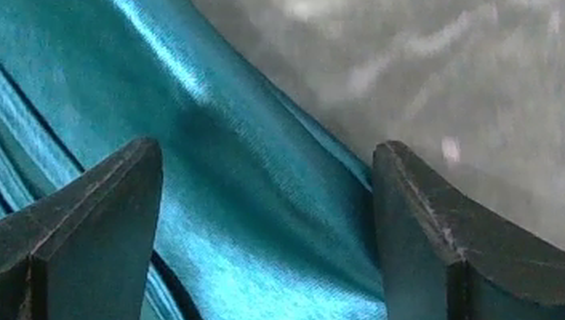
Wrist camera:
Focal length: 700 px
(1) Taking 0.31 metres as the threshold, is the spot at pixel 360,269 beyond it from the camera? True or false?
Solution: False
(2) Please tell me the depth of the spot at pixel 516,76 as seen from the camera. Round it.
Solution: Around 0.14 metres
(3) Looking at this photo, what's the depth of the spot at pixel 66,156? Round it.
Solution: Around 0.18 metres
